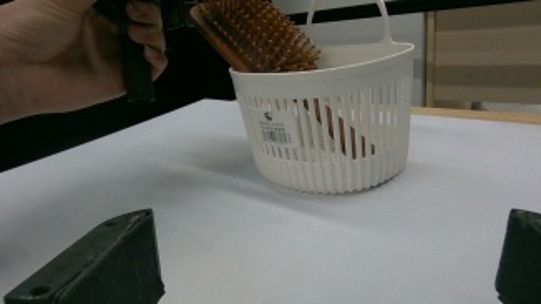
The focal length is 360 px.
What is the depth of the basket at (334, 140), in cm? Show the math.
Physical size ≈ 14.3 cm
Opposite edges: (252, 151), (412, 77)
Size in the image = √((412 - 252)² + (151 - 77)²) = 176 px
Distance = focal length × physical size / size in the image = 360 × 14.3 / 176 = 29.2 cm
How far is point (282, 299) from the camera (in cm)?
20.5
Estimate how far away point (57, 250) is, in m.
0.287
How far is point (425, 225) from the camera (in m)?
0.247
